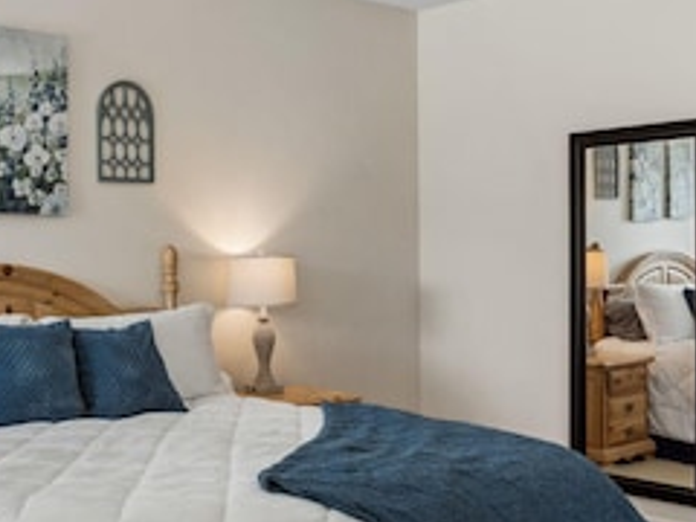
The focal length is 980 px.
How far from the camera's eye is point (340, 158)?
523 cm

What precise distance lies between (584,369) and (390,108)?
1690 millimetres

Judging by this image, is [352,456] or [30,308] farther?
[30,308]

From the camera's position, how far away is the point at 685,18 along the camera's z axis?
4.73 metres

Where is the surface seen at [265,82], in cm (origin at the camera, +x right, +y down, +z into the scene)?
(-42, -88, 484)

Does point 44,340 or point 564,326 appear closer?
point 44,340

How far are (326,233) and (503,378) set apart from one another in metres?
1.20

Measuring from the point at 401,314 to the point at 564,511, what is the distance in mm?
3021

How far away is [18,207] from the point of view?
3.75 meters

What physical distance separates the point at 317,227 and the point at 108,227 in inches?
51.6

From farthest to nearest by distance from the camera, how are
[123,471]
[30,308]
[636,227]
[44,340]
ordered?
[636,227]
[30,308]
[44,340]
[123,471]

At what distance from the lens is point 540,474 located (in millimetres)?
2656

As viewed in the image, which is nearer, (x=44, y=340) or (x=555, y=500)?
(x=555, y=500)

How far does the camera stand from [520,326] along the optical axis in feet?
17.5

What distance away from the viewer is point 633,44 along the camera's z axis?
193 inches

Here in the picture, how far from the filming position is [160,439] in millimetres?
2785

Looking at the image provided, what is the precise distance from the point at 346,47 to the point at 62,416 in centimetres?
293

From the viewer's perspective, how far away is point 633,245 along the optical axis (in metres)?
4.93

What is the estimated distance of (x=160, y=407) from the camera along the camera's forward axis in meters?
3.30

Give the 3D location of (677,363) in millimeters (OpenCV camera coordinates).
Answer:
(1431, 461, 4829)

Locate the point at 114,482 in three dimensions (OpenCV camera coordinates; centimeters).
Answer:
(-54, 51, 221)

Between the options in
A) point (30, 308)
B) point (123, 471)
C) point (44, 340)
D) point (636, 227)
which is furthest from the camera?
point (636, 227)

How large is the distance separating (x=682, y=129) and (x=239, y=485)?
10.4 feet
